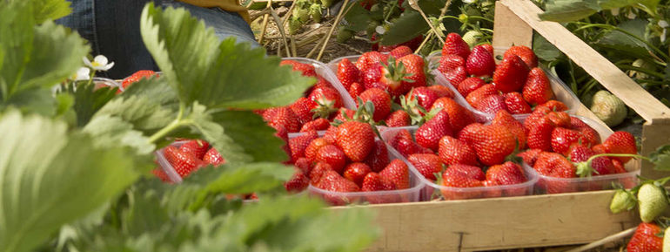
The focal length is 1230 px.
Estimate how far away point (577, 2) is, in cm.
114.1
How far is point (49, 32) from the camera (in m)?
0.587
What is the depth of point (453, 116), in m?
1.288
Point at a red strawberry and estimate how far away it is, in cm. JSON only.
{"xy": [493, 144], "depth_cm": 121.1}
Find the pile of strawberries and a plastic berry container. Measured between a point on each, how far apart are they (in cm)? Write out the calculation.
Pile of strawberries: pixel (465, 153), depth ≈ 120.7 cm
Plastic berry container: pixel (463, 193), depth ≈ 112.7 cm
Gap in the image plane ≈ 3.5 cm
Depth gap = 120.7 - 112.7 = 8.0 cm
Total distance = sqrt(gap in the image plane^2 + depth gap^2) = sqrt(3.5^2 + 8.0^2) = 8.7 cm
